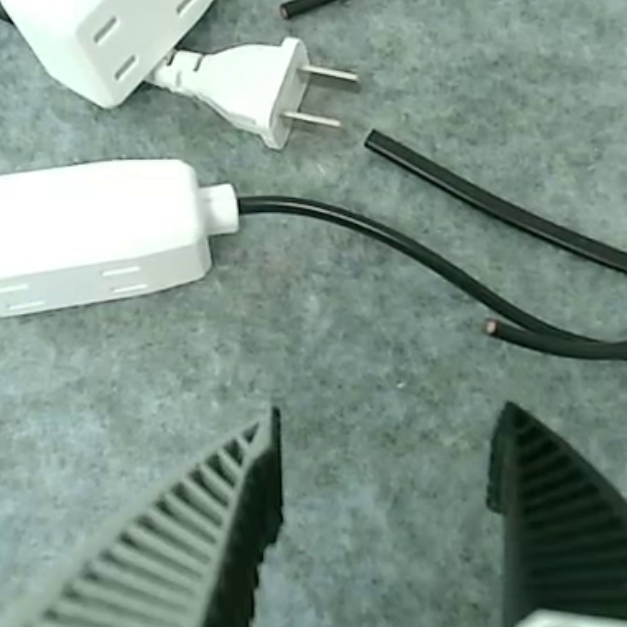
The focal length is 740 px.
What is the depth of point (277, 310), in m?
0.172
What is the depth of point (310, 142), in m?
0.185
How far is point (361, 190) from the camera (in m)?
0.182
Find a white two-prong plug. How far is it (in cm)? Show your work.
Pixel: (254, 83)
Opposite edges: (232, 123), (274, 47)
Size in the image = sqrt((274 - 232)^2 + (123 - 47)^2) = 87 px
True size ≈ 2.0 cm
Depth = focal length * true size / size in the image = 740 * 2.0 / 87 = 17.0 cm
